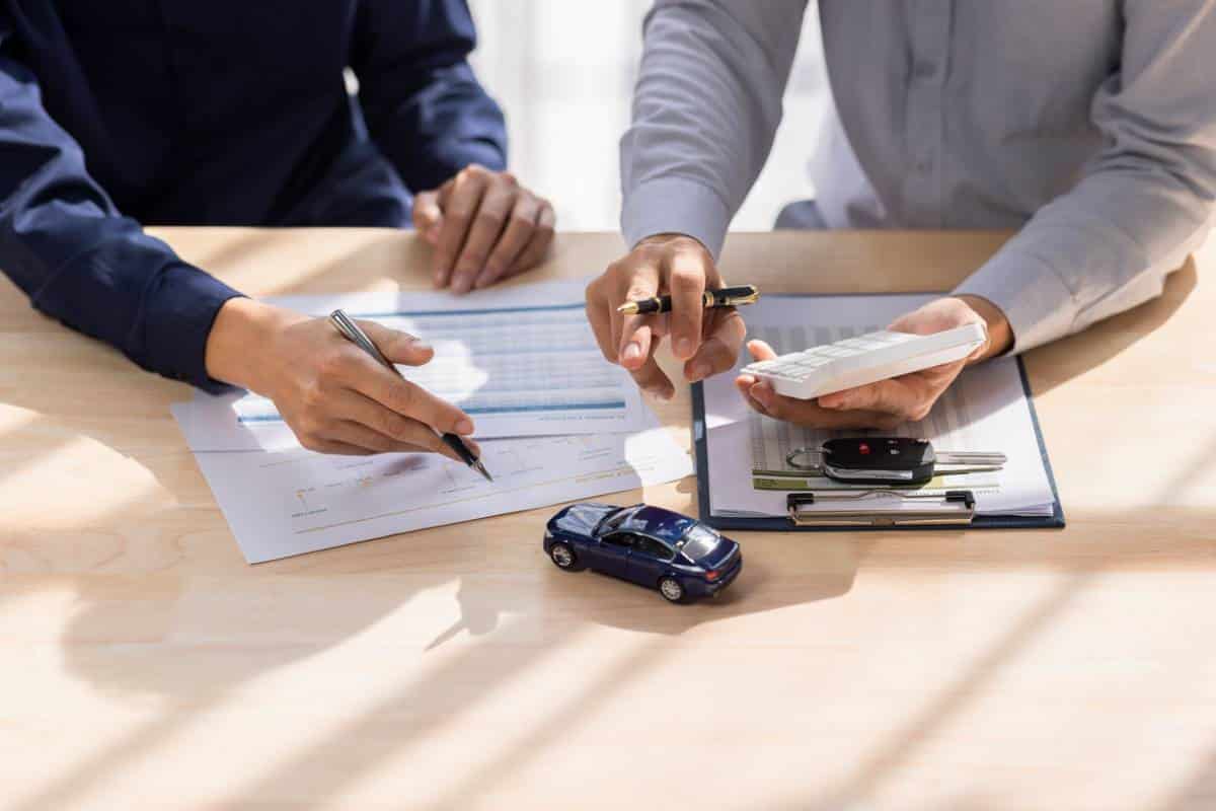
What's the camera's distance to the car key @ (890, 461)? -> The camera is 115.9 centimetres from the car key @ (890, 461).
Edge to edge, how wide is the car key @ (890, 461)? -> Looks like 2.9 centimetres.
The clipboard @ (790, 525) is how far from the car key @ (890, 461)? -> About 7.9 centimetres apart.
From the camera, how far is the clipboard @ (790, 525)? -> Somewhere near 113.5 centimetres.
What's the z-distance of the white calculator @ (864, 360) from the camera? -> 115.1 centimetres from the camera.
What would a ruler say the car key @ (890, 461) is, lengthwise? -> It comes to about 13.6 centimetres.
